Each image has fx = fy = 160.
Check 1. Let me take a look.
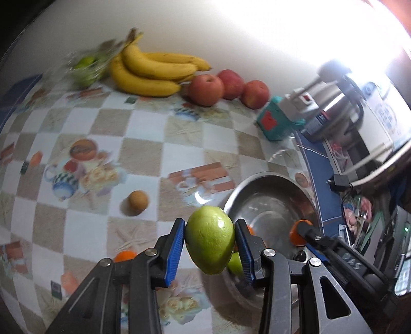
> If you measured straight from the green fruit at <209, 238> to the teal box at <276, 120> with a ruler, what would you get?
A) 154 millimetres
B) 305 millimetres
B
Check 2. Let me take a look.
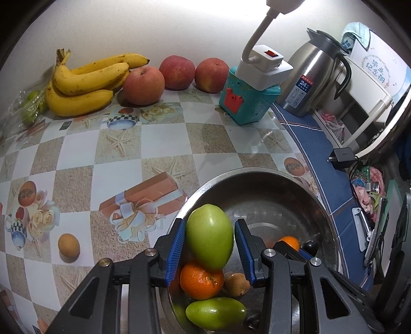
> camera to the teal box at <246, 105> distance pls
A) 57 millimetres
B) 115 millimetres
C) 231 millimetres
C
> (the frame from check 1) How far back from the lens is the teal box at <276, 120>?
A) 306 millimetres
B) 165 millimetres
A
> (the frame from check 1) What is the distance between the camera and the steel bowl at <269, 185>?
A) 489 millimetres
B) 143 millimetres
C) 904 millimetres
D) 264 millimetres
D
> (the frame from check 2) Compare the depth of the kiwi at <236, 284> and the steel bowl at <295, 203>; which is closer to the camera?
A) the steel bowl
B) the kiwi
B
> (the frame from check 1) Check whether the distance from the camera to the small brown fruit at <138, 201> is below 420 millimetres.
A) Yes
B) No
A
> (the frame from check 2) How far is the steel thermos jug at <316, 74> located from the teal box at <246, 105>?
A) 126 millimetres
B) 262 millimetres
B
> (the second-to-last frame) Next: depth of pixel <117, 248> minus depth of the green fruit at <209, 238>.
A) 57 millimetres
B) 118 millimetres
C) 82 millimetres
A
